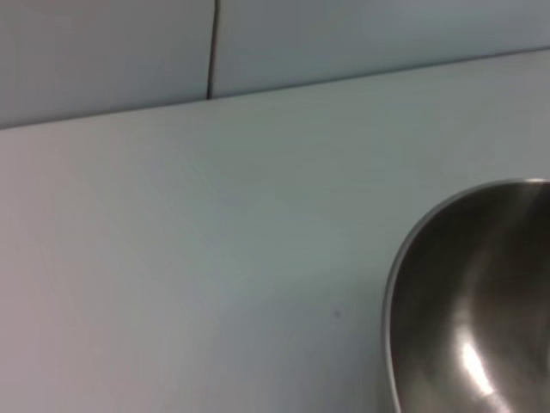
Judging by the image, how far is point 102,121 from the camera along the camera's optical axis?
0.367m

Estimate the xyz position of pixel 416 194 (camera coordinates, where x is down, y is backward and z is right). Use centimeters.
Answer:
(-1.0, -37.0, 10.4)

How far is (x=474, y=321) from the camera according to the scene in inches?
10.45

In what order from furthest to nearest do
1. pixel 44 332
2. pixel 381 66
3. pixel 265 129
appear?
pixel 381 66, pixel 265 129, pixel 44 332

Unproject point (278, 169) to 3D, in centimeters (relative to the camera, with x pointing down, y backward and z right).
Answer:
(-2.7, -36.5, 0.7)

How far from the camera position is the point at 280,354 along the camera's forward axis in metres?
0.273

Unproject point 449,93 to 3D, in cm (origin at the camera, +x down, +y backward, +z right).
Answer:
(-10.1, -46.1, 15.7)

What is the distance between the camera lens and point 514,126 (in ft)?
1.458

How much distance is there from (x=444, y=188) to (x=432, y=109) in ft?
0.305

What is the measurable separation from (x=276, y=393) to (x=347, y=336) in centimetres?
5.2

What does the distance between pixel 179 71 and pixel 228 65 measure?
3.8cm

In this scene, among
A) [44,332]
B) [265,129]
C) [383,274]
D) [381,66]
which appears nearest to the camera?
[44,332]

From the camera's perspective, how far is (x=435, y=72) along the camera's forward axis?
47.9 centimetres

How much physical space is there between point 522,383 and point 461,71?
0.314m

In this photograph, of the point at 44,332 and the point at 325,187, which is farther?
the point at 325,187

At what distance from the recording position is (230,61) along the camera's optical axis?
0.386m

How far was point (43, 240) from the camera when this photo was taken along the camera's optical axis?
297 millimetres

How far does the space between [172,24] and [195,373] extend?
219 mm

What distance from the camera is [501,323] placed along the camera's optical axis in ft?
0.879

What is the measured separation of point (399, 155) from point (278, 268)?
0.148 meters

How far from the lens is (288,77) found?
1.388 ft

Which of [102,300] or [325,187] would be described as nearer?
[102,300]

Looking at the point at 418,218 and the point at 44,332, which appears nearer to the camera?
the point at 44,332
